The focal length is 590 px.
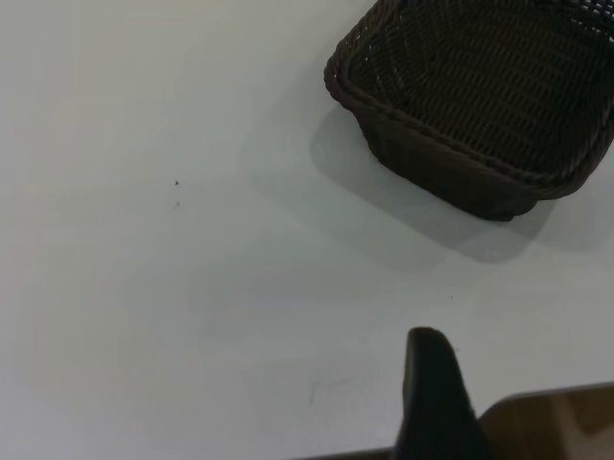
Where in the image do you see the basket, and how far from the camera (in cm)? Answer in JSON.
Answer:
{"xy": [452, 169], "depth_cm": 39.8}

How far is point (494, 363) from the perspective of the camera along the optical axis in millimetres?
437

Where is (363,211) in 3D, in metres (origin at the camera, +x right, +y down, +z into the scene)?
(0.042, -0.022, 0.496)

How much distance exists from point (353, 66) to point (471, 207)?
5.91 inches

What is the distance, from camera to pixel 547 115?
0.51m

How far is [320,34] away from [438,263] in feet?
0.87

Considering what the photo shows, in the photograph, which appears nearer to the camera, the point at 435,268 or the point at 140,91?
the point at 435,268

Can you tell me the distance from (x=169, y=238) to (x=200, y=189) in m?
0.05

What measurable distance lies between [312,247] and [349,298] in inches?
2.10

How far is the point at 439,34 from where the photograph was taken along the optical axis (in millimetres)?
540

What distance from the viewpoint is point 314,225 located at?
0.49m

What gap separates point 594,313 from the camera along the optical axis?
0.45m

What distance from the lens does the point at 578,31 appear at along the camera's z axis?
55.2cm

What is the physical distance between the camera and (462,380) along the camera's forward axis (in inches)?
17.04

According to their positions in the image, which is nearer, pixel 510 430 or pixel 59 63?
pixel 510 430

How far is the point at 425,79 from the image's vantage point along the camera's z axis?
1.740 feet

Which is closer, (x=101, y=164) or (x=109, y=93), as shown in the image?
(x=101, y=164)

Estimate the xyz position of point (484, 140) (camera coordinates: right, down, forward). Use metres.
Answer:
(0.145, -0.083, 0.504)
